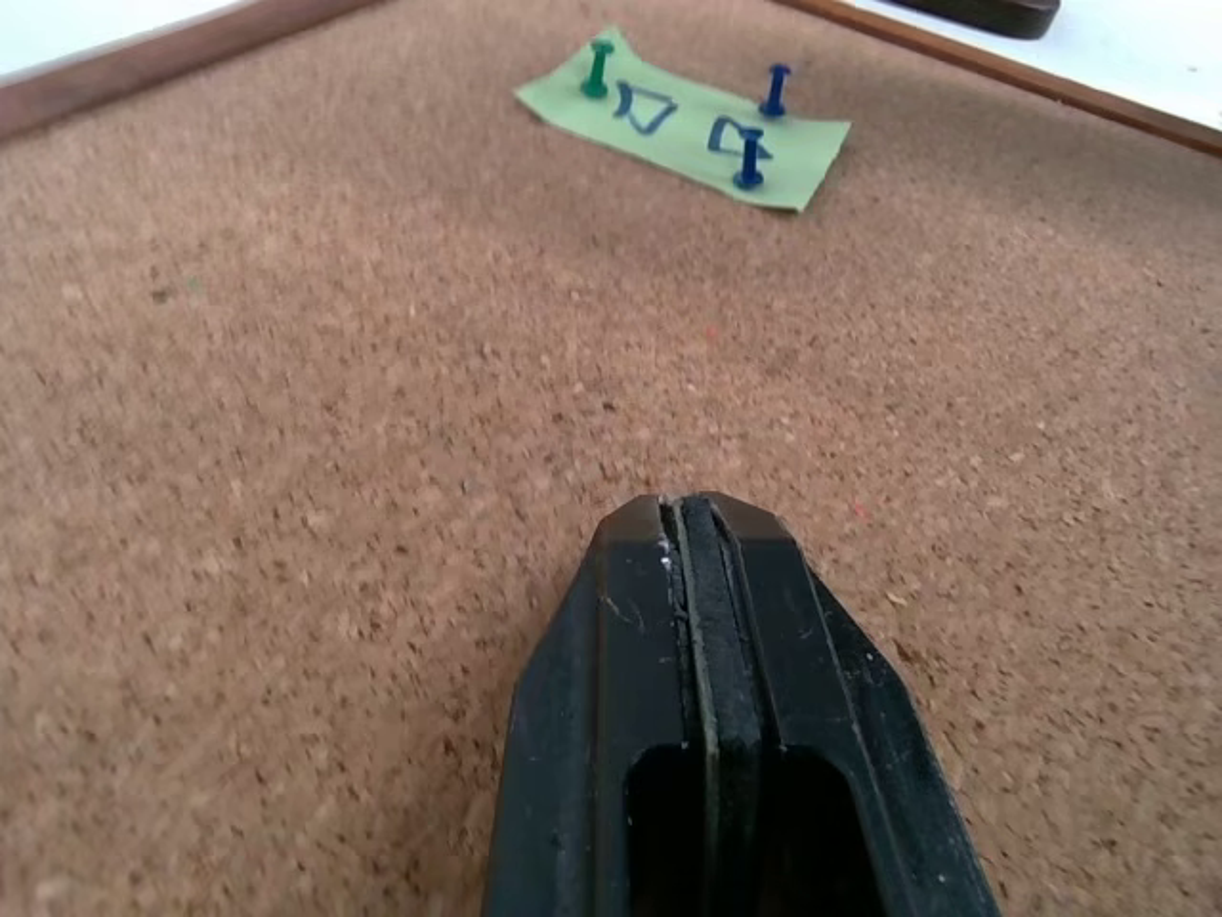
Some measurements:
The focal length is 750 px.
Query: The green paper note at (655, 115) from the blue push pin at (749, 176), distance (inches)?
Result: 1.5 inches.
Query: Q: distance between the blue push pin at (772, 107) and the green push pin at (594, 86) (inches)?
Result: 2.0 inches.
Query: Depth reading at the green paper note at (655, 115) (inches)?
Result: 7.9 inches.
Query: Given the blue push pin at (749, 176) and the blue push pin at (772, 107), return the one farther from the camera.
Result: The blue push pin at (772, 107).
